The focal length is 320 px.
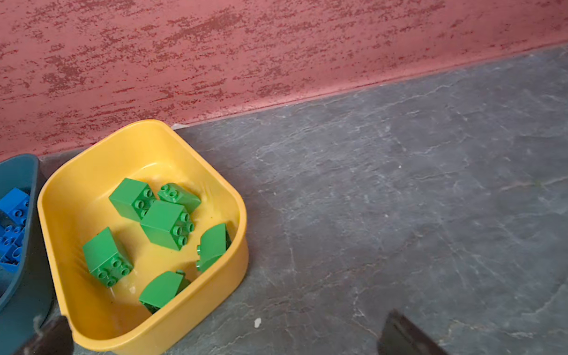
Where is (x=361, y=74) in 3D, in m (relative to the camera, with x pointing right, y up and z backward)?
(0.107, 0.142, -0.481)

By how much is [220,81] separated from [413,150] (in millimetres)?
267

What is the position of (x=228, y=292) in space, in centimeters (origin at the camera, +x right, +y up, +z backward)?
(-4.9, -9.2, -27.4)

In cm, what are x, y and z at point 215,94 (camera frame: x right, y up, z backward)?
(-10.7, 12.0, -47.0)

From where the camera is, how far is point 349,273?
29.1cm

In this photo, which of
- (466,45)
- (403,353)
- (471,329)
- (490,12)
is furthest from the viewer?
(466,45)

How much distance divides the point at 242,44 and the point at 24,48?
312 mm

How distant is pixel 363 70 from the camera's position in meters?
0.476

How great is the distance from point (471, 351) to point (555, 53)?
0.374 meters

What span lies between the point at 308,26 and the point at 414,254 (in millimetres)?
284

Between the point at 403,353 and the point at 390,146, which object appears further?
the point at 390,146

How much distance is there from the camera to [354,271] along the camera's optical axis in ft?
0.959

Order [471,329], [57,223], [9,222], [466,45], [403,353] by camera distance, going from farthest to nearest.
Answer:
[466,45] → [9,222] → [57,223] → [471,329] → [403,353]

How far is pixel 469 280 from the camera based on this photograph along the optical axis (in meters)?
0.279

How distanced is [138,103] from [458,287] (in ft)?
1.460

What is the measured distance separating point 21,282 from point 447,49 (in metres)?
0.564

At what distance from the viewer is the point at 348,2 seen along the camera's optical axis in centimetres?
40.5

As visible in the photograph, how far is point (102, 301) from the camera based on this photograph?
281 mm

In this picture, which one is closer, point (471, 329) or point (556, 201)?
point (471, 329)

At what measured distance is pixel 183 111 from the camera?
485 millimetres

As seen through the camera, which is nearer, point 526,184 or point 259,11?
point 526,184

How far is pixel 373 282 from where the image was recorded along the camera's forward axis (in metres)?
0.285

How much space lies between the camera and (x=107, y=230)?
12.05 inches
